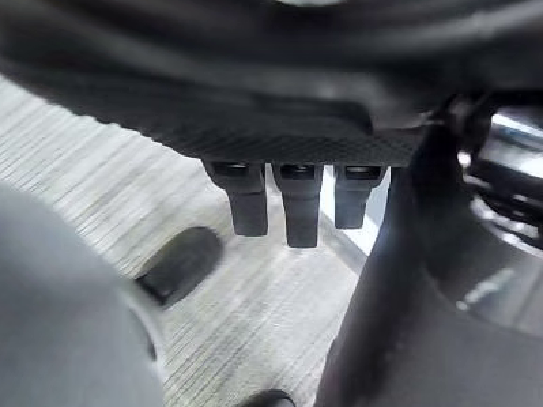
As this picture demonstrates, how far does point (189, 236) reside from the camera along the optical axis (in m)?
0.610

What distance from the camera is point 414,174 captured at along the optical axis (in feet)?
0.203

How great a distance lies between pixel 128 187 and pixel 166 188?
0.050 meters

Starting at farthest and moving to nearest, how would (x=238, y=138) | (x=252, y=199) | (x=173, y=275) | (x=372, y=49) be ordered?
(x=173, y=275) → (x=252, y=199) → (x=238, y=138) → (x=372, y=49)

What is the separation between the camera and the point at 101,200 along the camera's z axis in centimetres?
63.4

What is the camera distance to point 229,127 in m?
0.075

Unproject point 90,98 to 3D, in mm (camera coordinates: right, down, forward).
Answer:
(-27, -16, 71)

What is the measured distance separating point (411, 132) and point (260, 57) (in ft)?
0.089

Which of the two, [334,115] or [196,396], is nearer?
[334,115]

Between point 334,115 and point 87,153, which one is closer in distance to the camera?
point 334,115

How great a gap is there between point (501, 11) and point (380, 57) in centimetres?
1.5

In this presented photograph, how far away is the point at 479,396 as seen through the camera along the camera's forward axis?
0.061 m

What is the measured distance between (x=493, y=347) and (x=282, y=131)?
5.0cm

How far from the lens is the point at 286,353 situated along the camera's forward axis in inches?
24.72

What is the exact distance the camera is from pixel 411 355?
0.210 feet

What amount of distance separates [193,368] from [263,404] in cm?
11.4

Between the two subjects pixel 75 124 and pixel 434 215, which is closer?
pixel 434 215

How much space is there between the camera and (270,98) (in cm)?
6.4

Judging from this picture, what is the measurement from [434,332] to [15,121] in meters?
0.712

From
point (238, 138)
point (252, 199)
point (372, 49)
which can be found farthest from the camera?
point (252, 199)

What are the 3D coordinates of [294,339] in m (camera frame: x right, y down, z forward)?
(0.036, 0.213, 0.632)

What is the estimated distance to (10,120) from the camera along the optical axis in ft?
2.144

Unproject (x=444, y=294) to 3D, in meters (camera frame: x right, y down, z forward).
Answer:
(0.025, 0.013, 0.057)
